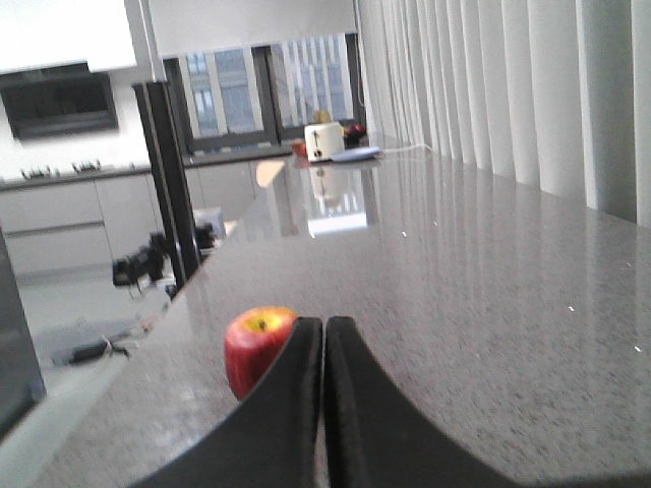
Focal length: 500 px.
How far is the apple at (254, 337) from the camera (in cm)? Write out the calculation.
True size ≈ 6.3 cm
Edges: (227, 377), (276, 307)
Size in pixels = √((276 − 227)² + (377 − 307)²) = 85 px
Depth = focal length × true size / size in pixels = 500 × 6.3 / 85 = 37.1 cm
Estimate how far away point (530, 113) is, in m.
1.069
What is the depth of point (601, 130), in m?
0.780
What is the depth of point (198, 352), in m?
0.501
